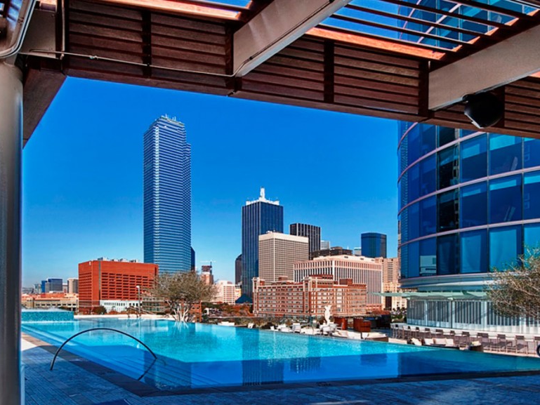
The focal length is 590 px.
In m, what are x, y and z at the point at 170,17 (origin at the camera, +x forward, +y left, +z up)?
(4.43, 0.75, 1.38)

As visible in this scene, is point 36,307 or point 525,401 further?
point 36,307

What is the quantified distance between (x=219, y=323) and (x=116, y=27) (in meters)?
23.9

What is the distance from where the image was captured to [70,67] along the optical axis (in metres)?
4.16

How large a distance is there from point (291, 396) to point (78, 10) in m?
4.47

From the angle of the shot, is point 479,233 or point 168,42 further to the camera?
point 479,233

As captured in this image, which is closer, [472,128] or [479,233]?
[472,128]

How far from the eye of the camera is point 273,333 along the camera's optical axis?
1824 centimetres

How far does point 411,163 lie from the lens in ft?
90.3

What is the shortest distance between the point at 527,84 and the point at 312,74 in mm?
2392

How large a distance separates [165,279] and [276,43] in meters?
29.7

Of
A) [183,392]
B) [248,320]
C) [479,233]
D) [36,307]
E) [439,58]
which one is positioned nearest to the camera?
[439,58]

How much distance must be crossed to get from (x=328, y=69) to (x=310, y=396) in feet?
11.8

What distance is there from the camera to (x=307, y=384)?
7.31 m

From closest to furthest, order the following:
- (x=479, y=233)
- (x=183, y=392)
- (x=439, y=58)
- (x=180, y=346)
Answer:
(x=439, y=58) < (x=183, y=392) < (x=180, y=346) < (x=479, y=233)

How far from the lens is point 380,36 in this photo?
16.7ft

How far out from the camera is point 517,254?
21161 mm

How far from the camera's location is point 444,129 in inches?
961

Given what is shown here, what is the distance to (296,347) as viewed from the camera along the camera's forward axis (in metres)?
15.1

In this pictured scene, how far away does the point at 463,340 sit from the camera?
21596 millimetres

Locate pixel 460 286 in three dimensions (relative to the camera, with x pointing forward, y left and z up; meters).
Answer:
(22.90, -7.45, -3.27)

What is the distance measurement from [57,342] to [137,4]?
14.5 meters

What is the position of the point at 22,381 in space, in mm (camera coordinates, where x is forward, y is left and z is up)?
(4098, 1699, -1232)
